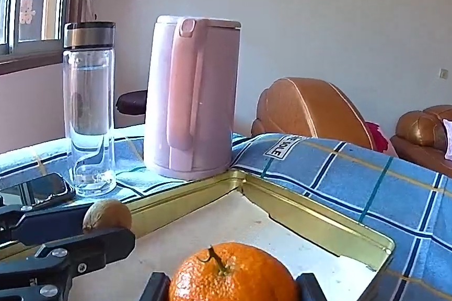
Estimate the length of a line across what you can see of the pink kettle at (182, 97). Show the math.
Physical size ≈ 12.5 cm
Edges: (147, 95), (234, 101)
Size in pixels = √((234 − 147)² + (101 − 95)²) = 87 px
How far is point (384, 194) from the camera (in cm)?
38.3
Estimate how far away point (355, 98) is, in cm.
238.8
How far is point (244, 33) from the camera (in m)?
2.206
